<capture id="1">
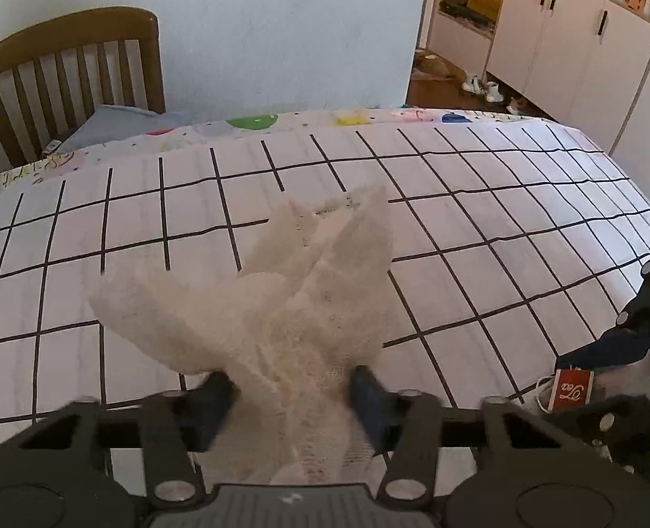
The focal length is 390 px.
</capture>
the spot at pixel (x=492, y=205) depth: 10 inches
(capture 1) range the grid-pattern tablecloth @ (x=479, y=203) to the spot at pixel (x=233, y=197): 7 inches
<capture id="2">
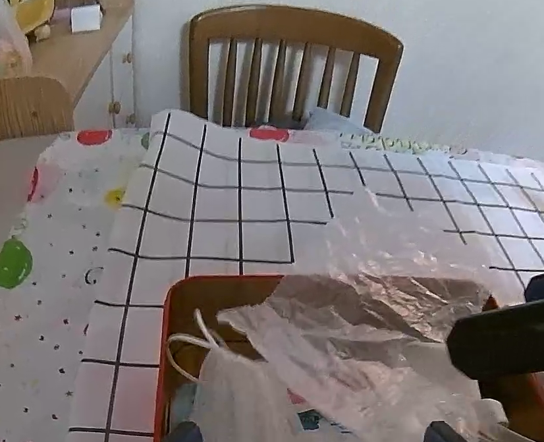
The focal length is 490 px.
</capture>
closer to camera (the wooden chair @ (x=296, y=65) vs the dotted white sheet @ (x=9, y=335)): the dotted white sheet
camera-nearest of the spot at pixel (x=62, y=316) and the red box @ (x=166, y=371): the red box @ (x=166, y=371)
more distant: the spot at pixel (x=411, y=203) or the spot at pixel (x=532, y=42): the spot at pixel (x=532, y=42)
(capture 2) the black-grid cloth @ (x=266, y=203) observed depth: 16 inches
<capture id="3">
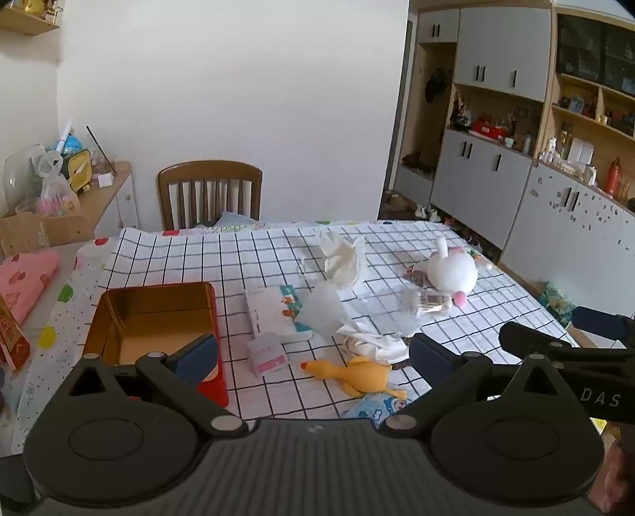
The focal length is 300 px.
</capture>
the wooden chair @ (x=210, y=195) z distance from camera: 48 inches
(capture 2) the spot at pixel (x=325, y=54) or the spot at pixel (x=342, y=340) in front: the spot at pixel (x=342, y=340)
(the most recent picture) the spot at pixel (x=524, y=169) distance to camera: 69 inches
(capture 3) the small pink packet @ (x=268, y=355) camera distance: 15 inches
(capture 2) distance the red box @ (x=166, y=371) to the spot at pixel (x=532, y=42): 52 inches
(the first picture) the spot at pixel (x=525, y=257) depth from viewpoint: 9 inches
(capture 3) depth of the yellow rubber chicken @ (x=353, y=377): 14 inches
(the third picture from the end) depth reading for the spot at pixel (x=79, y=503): 2 inches
